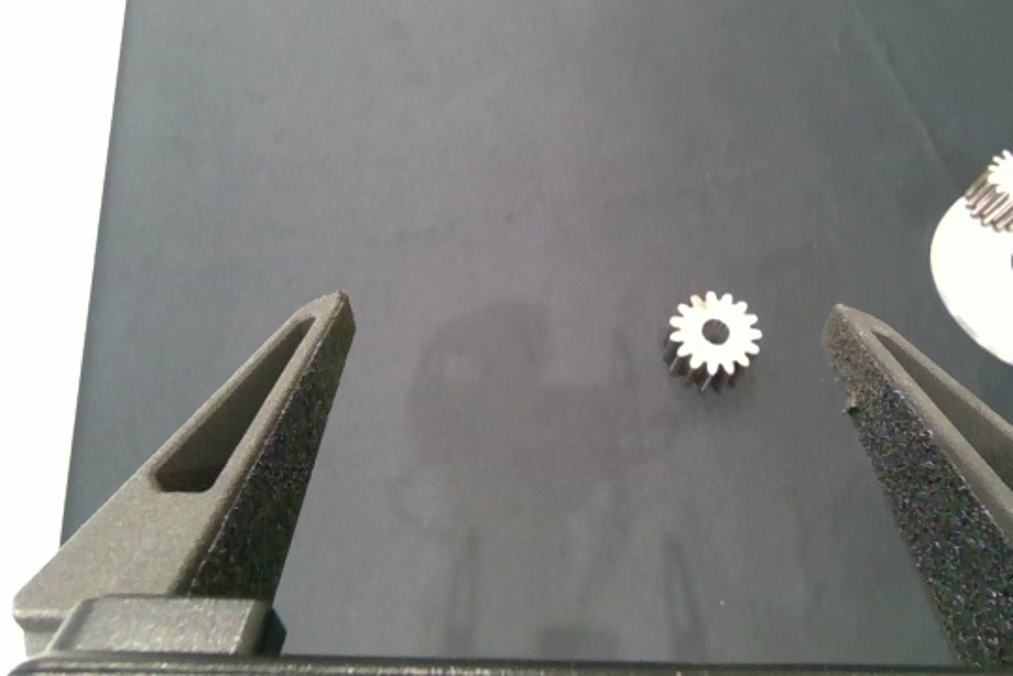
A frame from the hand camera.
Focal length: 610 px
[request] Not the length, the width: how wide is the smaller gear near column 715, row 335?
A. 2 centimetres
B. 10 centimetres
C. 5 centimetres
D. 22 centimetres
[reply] C.
